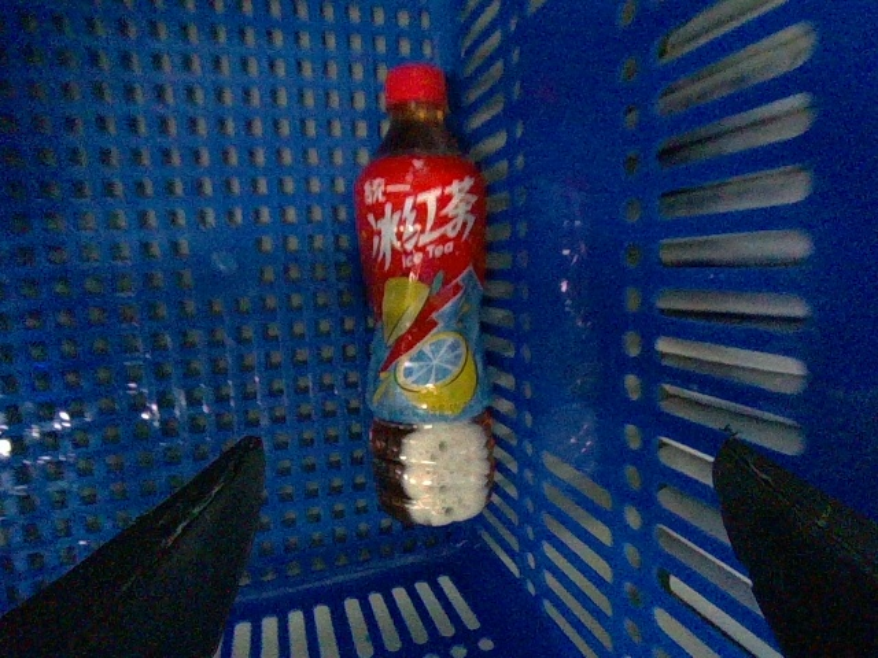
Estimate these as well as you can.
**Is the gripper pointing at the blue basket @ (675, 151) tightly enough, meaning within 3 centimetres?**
no

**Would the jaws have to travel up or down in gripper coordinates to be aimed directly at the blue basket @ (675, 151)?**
up

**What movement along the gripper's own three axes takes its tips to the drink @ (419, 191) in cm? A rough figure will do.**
2 centimetres to the left / 0 centimetres up / 17 centimetres forward

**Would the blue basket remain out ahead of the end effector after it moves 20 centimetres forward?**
no

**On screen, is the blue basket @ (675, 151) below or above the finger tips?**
above

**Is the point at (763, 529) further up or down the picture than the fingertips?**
down

